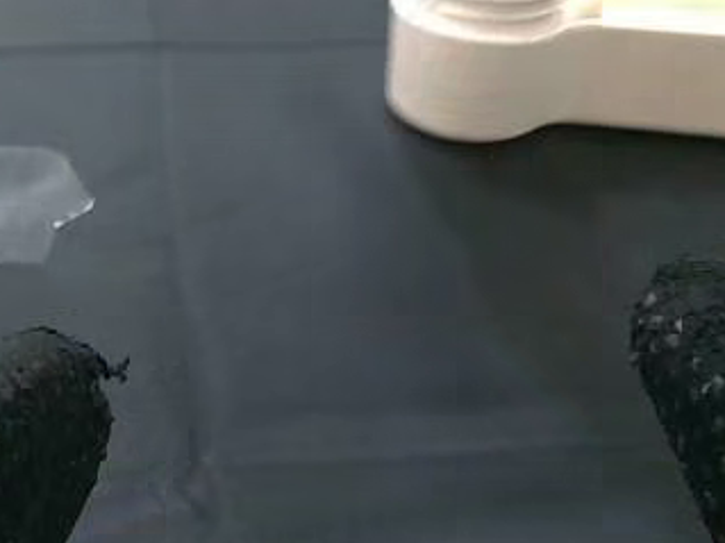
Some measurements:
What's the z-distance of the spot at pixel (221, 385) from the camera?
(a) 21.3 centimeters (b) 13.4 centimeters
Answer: a
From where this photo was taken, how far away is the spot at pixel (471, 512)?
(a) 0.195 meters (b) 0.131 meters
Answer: a
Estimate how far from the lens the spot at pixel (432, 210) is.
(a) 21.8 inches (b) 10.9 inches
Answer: b
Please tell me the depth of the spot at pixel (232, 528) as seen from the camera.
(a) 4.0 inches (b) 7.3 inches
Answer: b
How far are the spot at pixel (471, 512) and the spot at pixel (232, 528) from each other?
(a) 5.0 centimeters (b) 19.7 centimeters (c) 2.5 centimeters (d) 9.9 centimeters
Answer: a
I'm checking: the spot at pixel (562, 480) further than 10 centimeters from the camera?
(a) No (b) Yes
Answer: b
